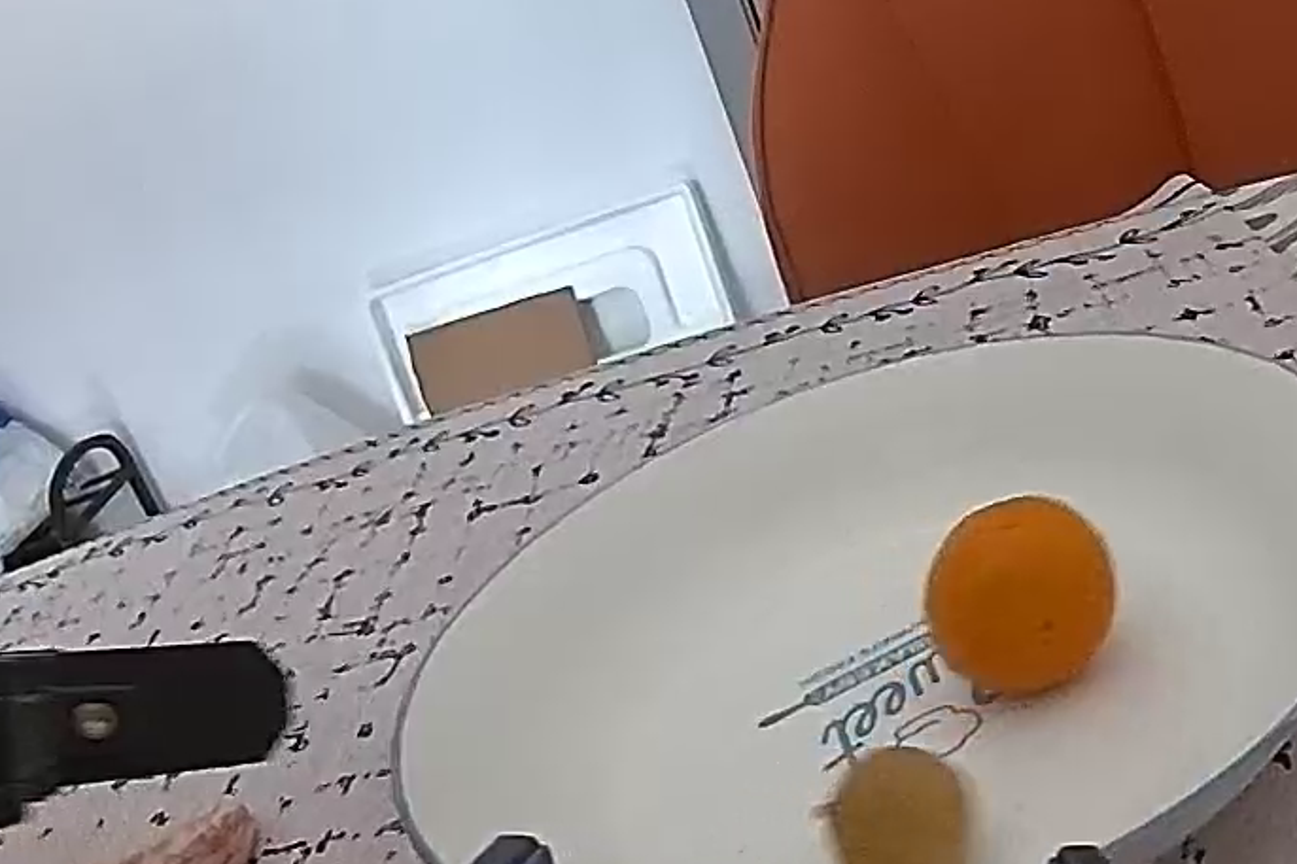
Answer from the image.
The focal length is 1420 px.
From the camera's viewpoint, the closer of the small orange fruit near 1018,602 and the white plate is the small orange fruit.
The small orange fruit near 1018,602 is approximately 3.7 centimetres in width.
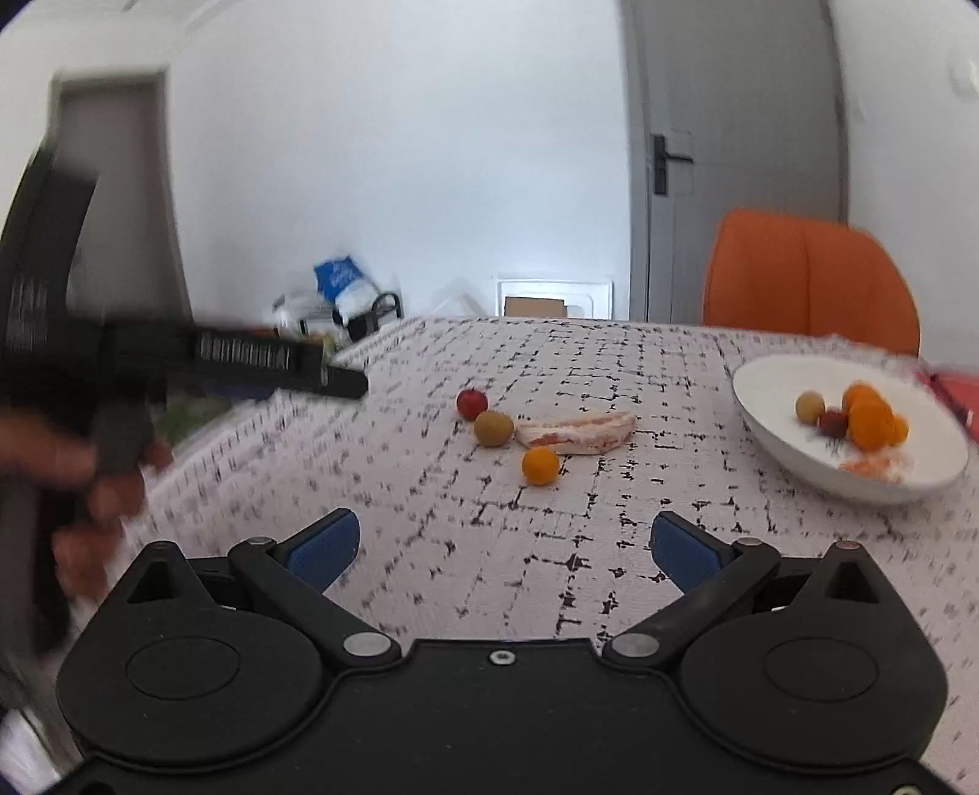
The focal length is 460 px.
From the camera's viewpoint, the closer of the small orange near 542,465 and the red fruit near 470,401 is the small orange.
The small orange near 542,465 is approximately 2.3 centimetres in width.
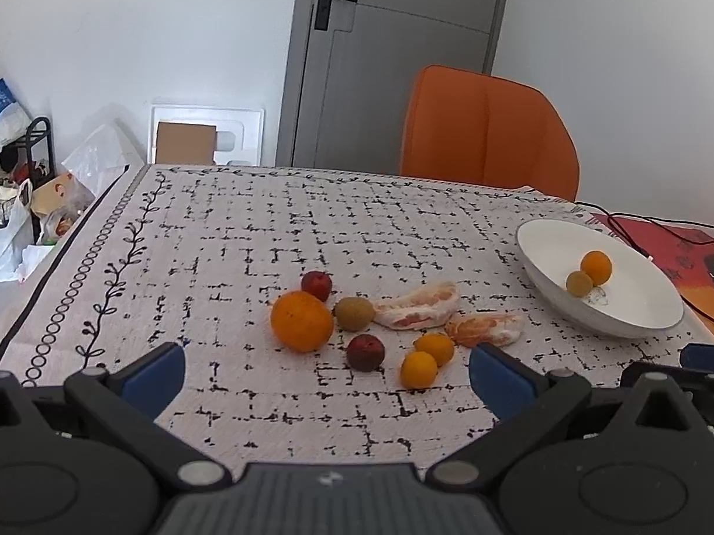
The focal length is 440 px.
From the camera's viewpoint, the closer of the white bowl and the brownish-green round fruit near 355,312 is the brownish-green round fruit.
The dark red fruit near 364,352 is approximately 2.5 centimetres in width.
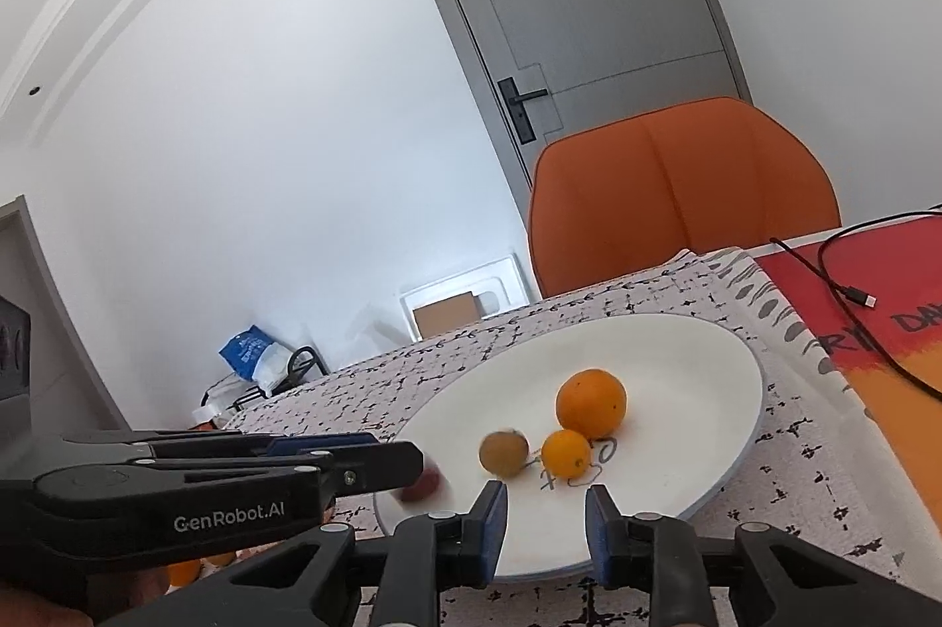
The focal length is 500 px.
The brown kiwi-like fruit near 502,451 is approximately 2.6 centimetres in width.
